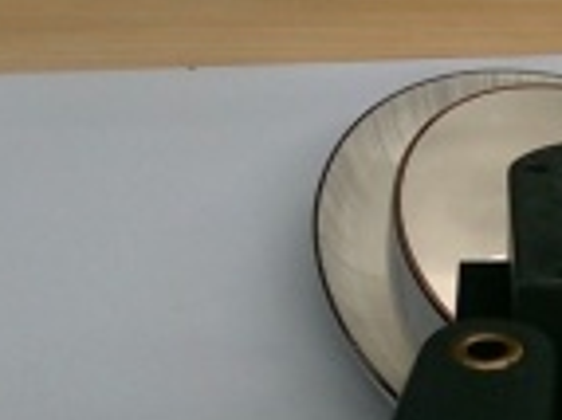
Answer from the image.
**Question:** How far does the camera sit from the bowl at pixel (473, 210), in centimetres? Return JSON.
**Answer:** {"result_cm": 23.3}

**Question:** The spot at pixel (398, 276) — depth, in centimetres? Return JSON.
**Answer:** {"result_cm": 21.5}

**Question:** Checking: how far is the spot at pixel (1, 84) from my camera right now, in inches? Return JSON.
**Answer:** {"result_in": 13.1}

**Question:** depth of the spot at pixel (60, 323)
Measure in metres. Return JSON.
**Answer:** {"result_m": 0.271}

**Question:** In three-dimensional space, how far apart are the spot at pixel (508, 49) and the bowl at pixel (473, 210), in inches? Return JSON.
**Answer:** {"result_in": 8.6}

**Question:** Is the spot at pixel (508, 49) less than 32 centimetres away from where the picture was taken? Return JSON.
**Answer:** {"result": false}

